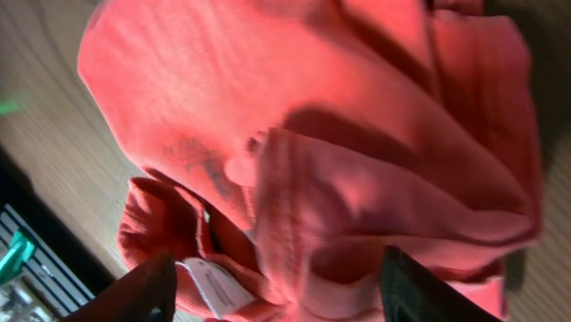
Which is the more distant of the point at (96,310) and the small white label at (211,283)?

small white label at (211,283)

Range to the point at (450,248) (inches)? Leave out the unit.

4.3

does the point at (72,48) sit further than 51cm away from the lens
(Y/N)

N

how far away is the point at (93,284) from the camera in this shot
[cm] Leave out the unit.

28.9

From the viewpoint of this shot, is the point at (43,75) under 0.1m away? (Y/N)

N

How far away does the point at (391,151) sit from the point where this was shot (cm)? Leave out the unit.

12.0

